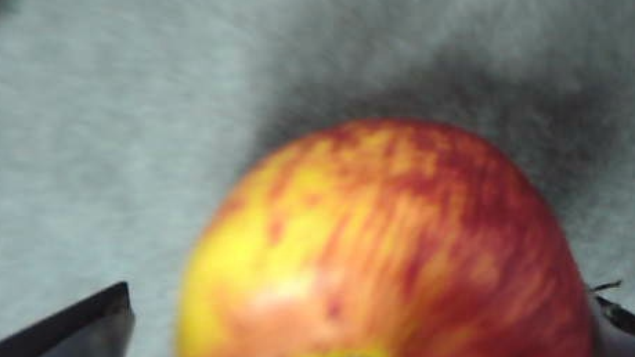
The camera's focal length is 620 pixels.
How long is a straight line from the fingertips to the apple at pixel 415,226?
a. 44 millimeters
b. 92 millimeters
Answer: a
